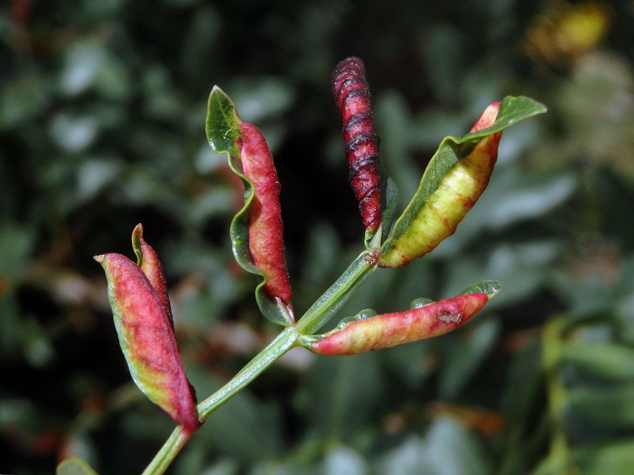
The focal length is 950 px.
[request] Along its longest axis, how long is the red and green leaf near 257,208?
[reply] 3.0 centimetres
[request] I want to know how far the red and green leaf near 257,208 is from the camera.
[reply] 11.5 centimetres
